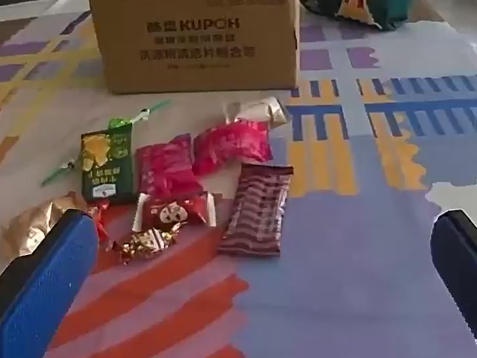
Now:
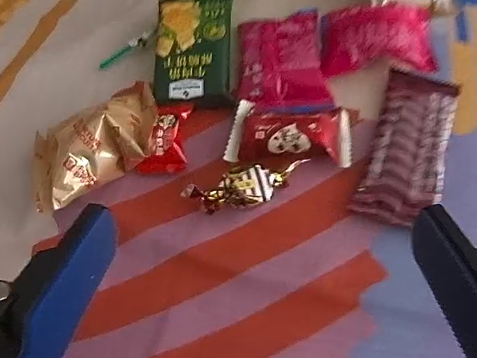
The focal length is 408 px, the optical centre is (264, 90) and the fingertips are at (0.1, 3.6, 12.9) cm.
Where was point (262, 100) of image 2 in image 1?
[155, 192]
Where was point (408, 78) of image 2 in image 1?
[254, 167]
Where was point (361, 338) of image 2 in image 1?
[238, 326]
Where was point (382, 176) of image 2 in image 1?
[237, 228]
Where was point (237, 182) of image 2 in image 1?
[141, 238]
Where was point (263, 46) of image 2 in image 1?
[154, 160]
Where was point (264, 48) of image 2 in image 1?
[154, 161]
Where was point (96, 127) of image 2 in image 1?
[47, 210]
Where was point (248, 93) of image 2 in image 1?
[146, 189]
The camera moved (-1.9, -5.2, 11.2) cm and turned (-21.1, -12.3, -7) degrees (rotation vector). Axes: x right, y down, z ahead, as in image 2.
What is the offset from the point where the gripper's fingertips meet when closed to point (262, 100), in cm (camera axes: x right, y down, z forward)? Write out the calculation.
In image 1: (155, 192)
Lens distortion: too large to triangulate
Depth ~ 22.9 cm
Right of the camera = (x - centre x) * depth / focal length = (262 - 264) * 22.9 / 408 = -0.1 cm
Down from the camera = (y - centre y) * depth / focal length = (100 - 90) * 22.9 / 408 = 0.6 cm
From the fingertips = (right, down, depth) - fingertips = (-0.1, 0.6, 22.9) - (0.1, 3.6, 12.9) = (-0.2, -3.0, 10.0) cm
Is that point where the fingertips would close? no
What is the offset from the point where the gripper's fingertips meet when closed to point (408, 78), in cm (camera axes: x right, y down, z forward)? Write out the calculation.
In image 1: (254, 167)
Lens distortion: too large to triangulate
Depth ~ 23.0 cm
Right of the camera ~ 8.5 cm
Down from the camera ~ -0.7 cm
From the fingertips = (right, down, depth) - fingertips = (8.5, -0.7, 23.0) - (0.1, 3.6, 12.9) = (8.4, -4.3, 10.1) cm
Is that point where the fingertips would close? no
